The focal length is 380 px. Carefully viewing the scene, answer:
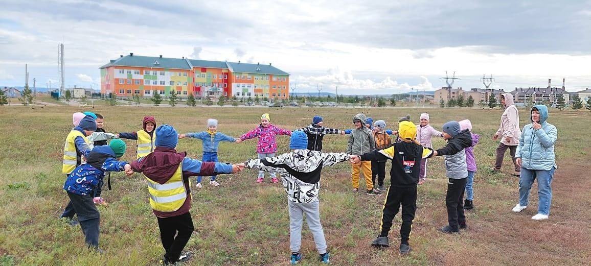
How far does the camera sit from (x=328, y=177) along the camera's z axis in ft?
33.7

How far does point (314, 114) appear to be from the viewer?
1683 inches

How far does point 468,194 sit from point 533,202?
1.75 metres

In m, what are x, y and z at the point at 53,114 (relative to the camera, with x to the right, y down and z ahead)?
(-20.72, -1.58, 32.25)

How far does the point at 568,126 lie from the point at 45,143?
32988 millimetres

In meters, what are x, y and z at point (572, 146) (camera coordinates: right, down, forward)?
(12.26, 0.61, 16.69)

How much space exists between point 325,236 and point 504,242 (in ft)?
9.23

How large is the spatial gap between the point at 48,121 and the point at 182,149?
16.4m

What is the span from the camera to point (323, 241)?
5.05 meters

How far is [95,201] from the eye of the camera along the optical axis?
7.41 m

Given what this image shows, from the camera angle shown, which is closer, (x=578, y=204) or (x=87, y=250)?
(x=87, y=250)

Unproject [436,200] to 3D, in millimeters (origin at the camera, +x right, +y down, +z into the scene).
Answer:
(3061, 1467, 8188)

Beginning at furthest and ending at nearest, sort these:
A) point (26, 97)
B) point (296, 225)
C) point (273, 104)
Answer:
point (273, 104) > point (26, 97) > point (296, 225)

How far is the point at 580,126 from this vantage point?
94.2 feet

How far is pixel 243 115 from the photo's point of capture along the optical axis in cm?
3738

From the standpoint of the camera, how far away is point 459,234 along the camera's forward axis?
6.25 metres

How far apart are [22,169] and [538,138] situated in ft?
40.1

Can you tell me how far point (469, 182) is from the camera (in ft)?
24.1

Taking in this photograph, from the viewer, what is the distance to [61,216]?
6.46 metres

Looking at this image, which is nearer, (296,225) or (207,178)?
(296,225)

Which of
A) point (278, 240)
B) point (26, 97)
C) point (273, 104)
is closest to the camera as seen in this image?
point (278, 240)

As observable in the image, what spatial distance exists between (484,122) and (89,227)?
33246 mm
